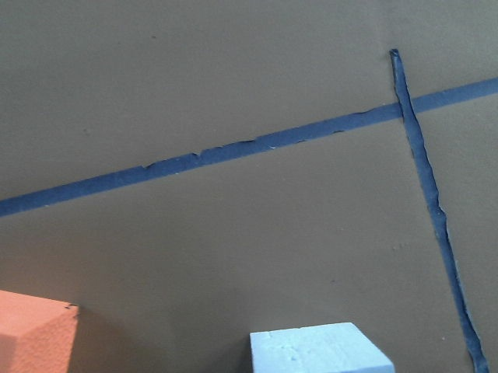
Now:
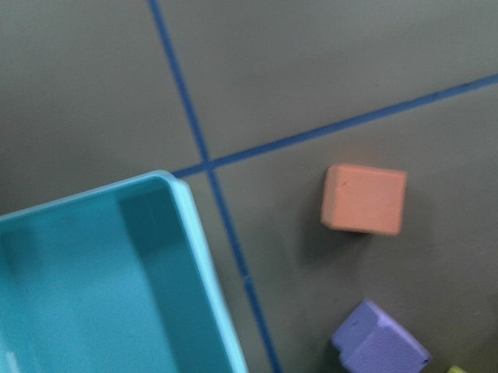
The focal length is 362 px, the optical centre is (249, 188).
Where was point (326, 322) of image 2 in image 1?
out of view
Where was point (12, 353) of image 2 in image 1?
out of view
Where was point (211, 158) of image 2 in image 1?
out of view
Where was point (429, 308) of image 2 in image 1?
out of view
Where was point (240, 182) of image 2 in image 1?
out of view
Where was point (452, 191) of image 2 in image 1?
[213, 340]
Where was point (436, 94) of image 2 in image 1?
[188, 160]
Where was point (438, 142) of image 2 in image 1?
[189, 247]
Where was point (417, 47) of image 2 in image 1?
[158, 77]
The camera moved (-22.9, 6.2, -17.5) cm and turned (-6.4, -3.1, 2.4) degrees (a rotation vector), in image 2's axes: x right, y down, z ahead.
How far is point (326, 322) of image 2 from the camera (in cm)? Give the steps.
In image 1: out of view, so can't triangulate
Estimated depth ≈ 40.6 cm
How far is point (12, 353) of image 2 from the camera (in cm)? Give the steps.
In image 1: out of view, so can't triangulate
Estimated depth ≈ 38.1 cm
